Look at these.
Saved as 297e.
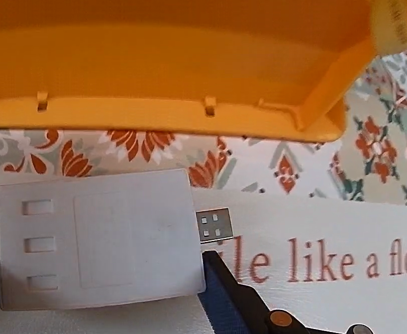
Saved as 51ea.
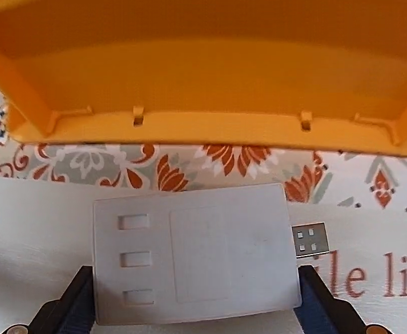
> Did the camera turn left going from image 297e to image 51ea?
yes
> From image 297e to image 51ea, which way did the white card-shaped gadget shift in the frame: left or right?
right
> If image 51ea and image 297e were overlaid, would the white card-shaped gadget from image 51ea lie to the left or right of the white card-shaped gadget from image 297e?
right
